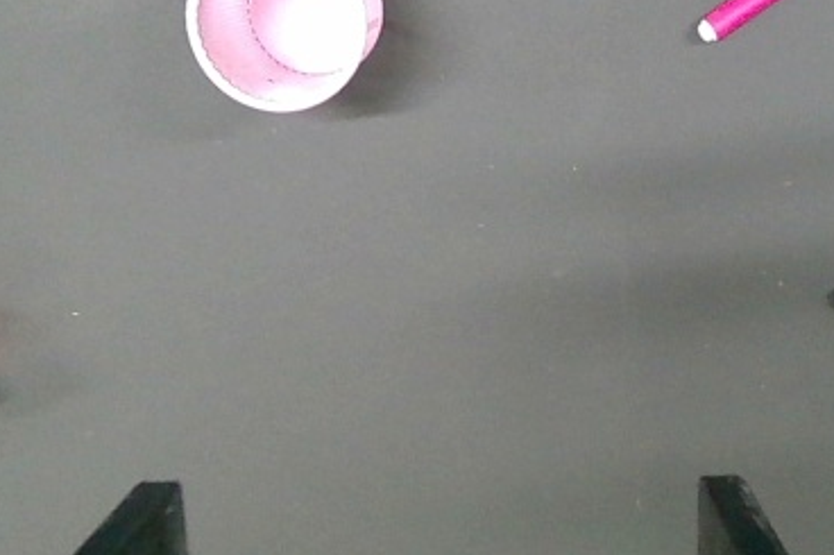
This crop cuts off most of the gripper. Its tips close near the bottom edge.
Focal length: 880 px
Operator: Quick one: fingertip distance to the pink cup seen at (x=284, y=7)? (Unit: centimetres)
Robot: 42.1
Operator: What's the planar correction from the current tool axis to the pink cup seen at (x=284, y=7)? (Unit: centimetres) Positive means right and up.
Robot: -12.0, 14.8
